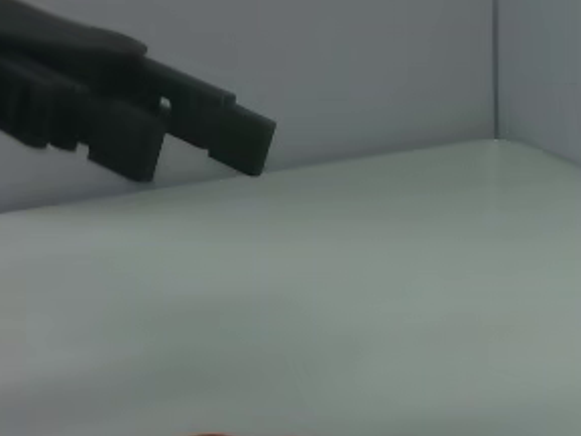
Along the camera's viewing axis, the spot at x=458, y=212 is 0.74 meters out.
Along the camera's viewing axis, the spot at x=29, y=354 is 0.58 meters out.
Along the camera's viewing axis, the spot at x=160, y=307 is 0.63 meters out.
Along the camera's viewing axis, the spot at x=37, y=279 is 0.68 meters out.
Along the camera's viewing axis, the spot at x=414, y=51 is 0.87 meters out.
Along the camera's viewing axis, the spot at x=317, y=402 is 0.51 meters out.
